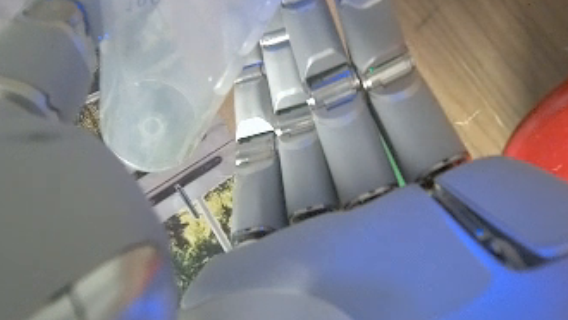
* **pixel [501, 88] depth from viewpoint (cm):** 19.4
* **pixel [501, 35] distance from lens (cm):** 18.0
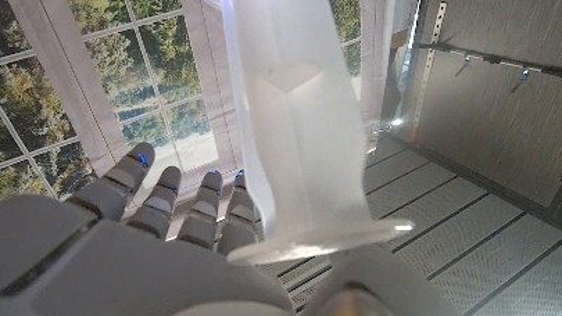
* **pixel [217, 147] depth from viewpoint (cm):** 91.2
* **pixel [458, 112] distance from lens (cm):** 212.3
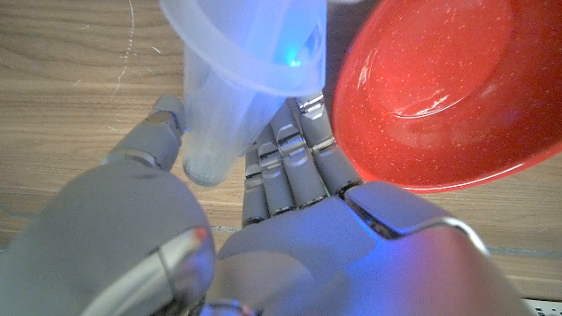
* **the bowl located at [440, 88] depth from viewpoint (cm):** 16.6
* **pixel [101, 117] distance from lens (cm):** 21.1
